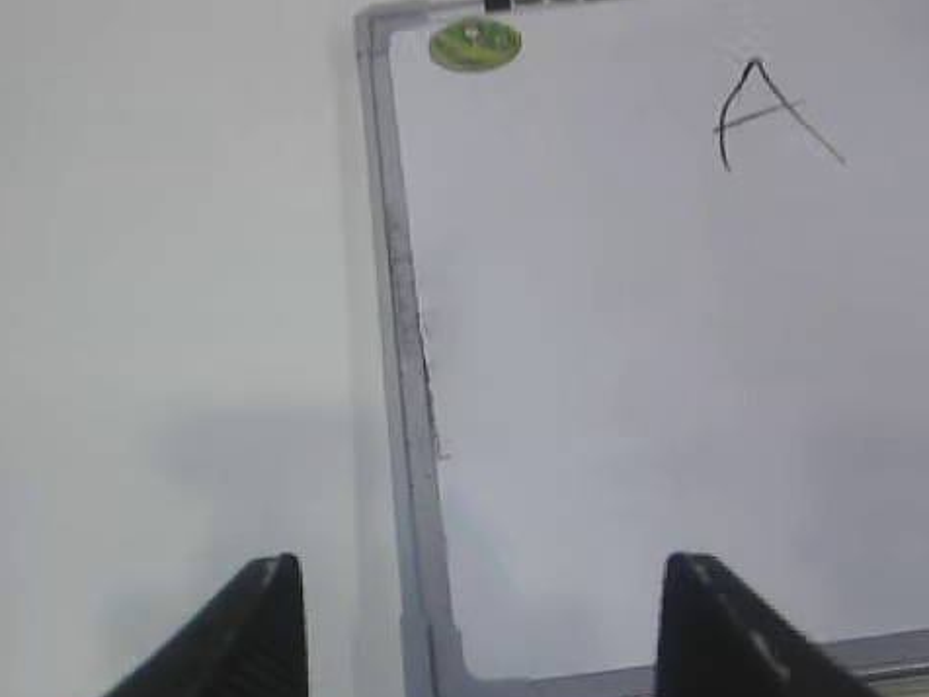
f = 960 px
aim check on the blackboard at pixel (x=399, y=327), tolerance 4.4 centimeters
Answer in JSON.

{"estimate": false}

How far is it, along the gripper's heading, from the fingertips to the blackboard at pixel (x=399, y=327), in centimetres? Answer in JSON.

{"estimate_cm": 31.0}

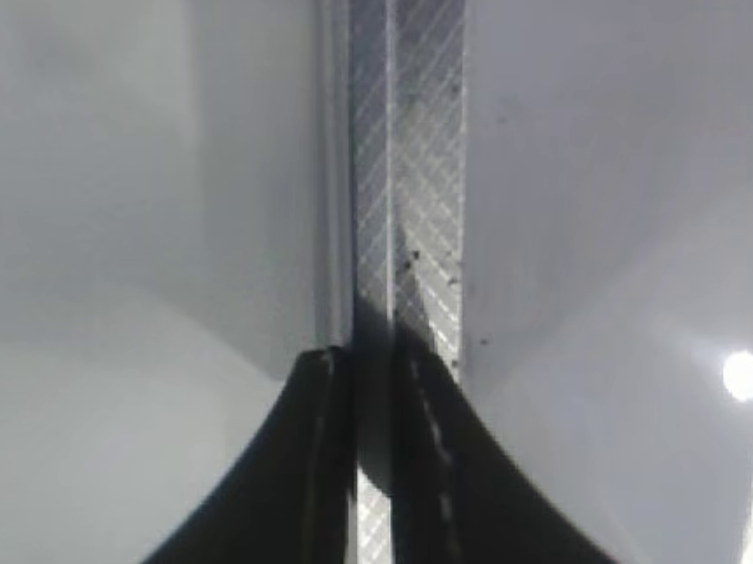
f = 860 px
aim check on the frame strip at pixel (x=407, y=151), tolerance 2 centimeters
Answer in JSON.

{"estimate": false}

